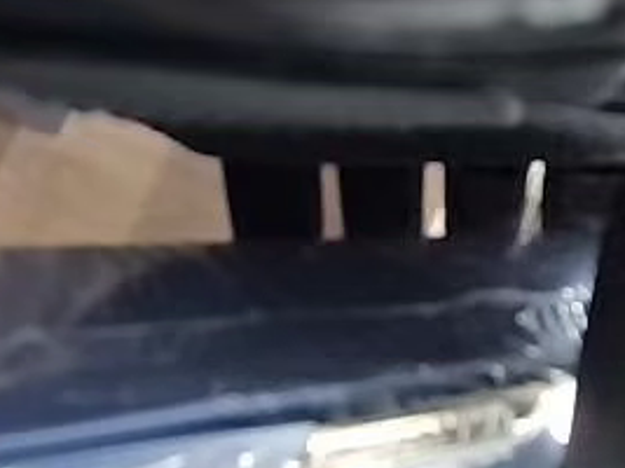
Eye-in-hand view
lens-to-pixel (483, 382) distance: 7.9 cm.
pixel (169, 450) to pixel (492, 94) straight line: 4.8 cm.
d(pixel (375, 94), pixel (356, 260)): 3.7 cm.
line length pixel (385, 118) to pixel (59, 441): 4.5 cm.
